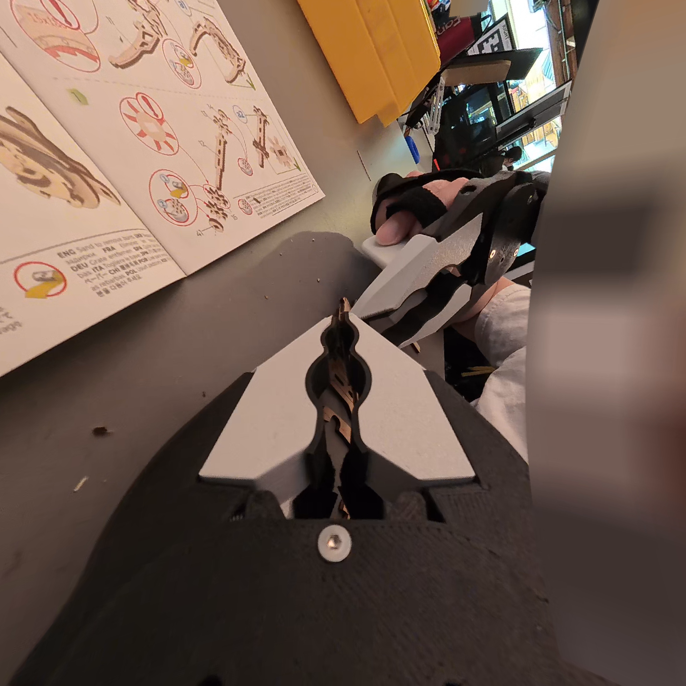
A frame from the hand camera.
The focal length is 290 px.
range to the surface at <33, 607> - 66 mm.
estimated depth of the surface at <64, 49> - 100 mm.
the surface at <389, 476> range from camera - 67 mm.
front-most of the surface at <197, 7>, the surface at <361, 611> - The surface at <361, 611>.
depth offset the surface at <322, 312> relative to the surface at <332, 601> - 149 mm.
